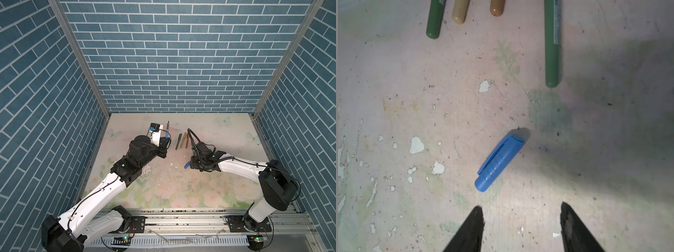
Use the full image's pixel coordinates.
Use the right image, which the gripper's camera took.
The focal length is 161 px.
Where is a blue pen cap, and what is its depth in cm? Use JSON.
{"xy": [500, 163], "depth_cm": 13.8}
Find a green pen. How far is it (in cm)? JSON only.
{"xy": [551, 34], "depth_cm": 12.1}
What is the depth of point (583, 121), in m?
0.127
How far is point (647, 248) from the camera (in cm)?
11.9
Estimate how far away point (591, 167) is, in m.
0.127
